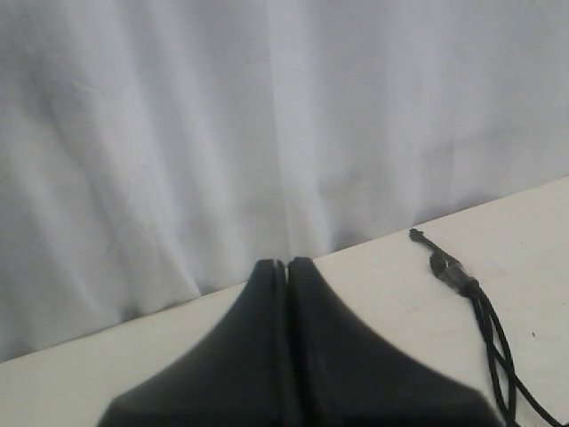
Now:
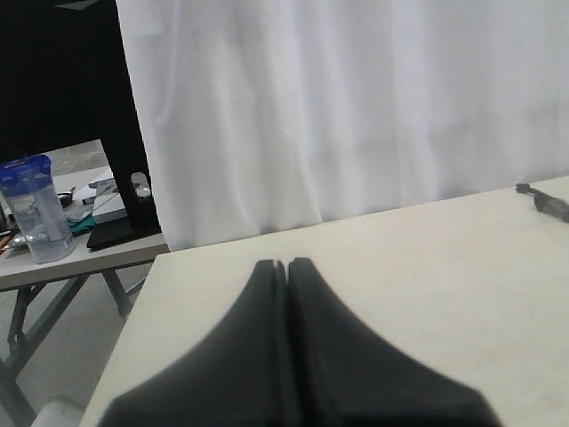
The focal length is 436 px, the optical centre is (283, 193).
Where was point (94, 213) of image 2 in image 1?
out of view
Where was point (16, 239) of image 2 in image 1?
out of view
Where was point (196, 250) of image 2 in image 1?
[38, 358]
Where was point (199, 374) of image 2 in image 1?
on the gripper
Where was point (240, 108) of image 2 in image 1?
[67, 197]
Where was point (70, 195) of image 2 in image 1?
out of view
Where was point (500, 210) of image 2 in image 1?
[394, 271]
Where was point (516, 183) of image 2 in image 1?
[410, 227]
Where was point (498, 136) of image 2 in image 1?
[391, 182]
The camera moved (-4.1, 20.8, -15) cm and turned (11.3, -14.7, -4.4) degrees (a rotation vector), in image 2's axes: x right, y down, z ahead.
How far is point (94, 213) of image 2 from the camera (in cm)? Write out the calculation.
Same point in image 1: out of view, so can't triangulate
Estimated depth ~ 83.2 cm
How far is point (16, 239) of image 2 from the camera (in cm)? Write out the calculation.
Same point in image 1: out of view, so can't triangulate
Estimated depth ~ 84.0 cm
